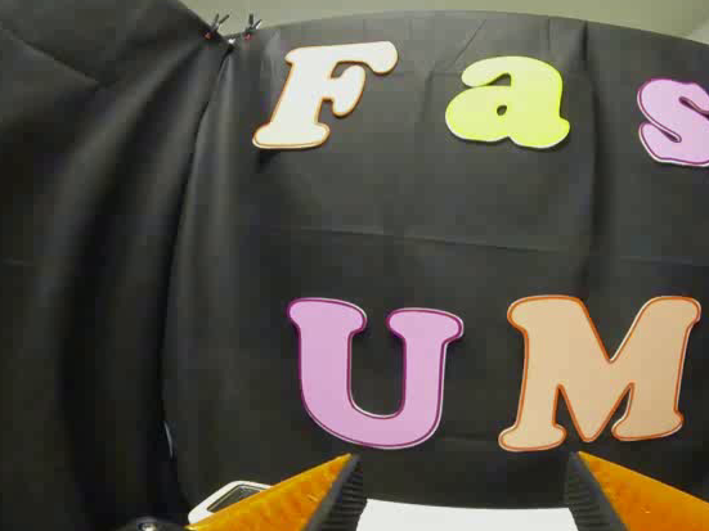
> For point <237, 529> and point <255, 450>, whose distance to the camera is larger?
point <255, 450>
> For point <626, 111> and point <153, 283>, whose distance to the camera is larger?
point <153, 283>
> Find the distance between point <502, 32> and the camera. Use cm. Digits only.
67.0
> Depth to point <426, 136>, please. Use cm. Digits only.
66.6
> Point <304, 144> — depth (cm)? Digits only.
74.2
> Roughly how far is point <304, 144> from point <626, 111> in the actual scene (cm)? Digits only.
59.3
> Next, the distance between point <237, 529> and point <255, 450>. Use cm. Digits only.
70.5
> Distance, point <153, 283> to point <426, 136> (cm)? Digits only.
59.6
